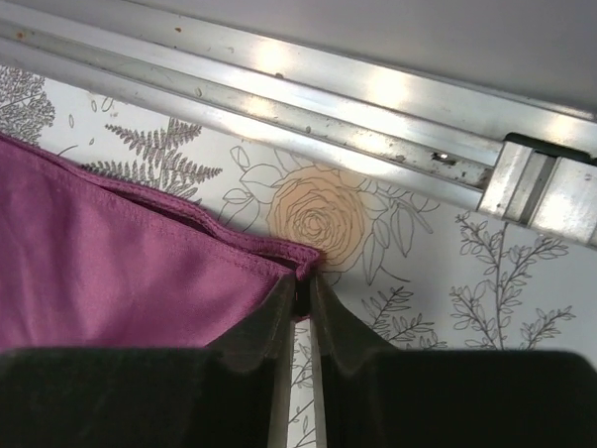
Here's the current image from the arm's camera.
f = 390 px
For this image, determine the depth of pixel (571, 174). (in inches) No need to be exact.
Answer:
Approximately 5 inches.
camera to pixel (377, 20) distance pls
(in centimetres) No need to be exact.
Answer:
Approximately 15 centimetres.
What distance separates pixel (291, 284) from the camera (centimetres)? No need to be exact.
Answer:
I'd say 13 centimetres.
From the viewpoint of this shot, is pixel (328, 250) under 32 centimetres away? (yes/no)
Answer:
Yes
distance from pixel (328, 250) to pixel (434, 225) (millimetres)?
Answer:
40 millimetres or so.
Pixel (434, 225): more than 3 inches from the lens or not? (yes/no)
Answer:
Yes
